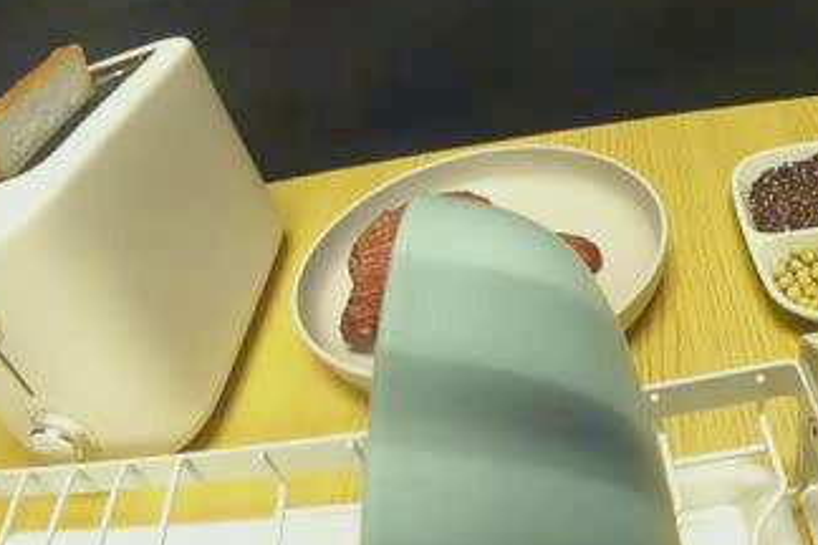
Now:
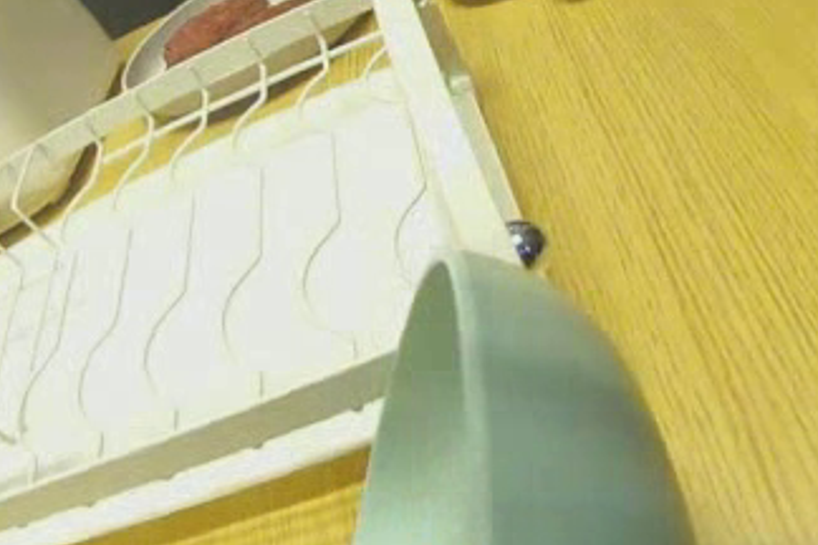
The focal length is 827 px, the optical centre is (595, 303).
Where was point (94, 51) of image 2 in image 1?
[248, 210]
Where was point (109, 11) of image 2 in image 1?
[272, 148]
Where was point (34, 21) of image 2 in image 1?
[176, 183]
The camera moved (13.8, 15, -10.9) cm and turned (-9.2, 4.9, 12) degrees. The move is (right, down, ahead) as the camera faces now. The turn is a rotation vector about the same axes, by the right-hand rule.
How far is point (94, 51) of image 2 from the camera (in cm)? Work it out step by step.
Same point in image 1: (248, 210)
Lens distortion: too large to triangulate
Estimated depth ≈ 53.2 cm
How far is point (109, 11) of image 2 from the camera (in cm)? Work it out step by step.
Same point in image 1: (272, 148)
Lens distortion: too large to triangulate
Estimated depth ≈ 70.6 cm
